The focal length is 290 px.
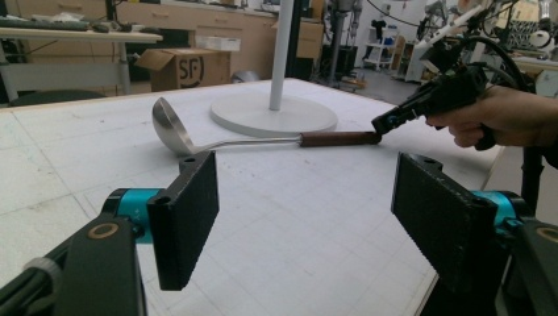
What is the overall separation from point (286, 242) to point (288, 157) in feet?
0.483

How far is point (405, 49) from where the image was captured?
14.142 ft

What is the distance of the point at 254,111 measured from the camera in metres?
0.460

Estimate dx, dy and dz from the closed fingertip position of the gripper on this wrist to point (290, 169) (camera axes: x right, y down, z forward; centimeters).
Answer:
(0.3, 0.5, 20.6)

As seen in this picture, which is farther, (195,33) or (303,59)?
(303,59)

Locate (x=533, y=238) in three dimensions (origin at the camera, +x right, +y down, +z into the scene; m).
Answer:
(0.055, 0.018, 0.061)

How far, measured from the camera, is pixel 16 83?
1.612 m

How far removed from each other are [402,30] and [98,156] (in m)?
4.881

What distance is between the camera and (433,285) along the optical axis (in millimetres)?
194

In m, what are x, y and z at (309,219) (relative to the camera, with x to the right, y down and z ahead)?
(0.026, 0.052, 0.243)

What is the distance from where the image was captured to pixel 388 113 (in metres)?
0.379

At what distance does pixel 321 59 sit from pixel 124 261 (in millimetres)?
3923

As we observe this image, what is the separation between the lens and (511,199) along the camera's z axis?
0.078 metres

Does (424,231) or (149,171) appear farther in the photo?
(149,171)

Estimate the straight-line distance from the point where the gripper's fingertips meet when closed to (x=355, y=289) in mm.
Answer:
111

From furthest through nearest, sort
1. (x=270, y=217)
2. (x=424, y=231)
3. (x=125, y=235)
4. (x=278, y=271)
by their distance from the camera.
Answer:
(x=270, y=217), (x=278, y=271), (x=424, y=231), (x=125, y=235)

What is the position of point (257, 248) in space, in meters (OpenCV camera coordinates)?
(-0.016, 0.065, 0.206)

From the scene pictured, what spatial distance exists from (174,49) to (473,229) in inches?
82.73

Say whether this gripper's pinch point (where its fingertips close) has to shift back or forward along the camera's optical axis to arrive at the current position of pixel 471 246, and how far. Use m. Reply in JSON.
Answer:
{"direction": "back", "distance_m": 0.040}

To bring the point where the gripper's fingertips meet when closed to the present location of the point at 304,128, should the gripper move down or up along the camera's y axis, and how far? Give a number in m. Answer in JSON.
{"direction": "up", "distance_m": 0.050}

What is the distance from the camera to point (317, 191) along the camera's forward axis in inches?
11.18

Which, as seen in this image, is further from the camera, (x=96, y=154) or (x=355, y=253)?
(x=96, y=154)

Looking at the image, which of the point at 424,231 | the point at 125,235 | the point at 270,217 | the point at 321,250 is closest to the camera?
the point at 125,235

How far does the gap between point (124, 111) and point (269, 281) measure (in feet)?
1.215

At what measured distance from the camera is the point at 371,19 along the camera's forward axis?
431.4cm

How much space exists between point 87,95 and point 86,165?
113.2 cm

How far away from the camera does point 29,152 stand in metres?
0.294
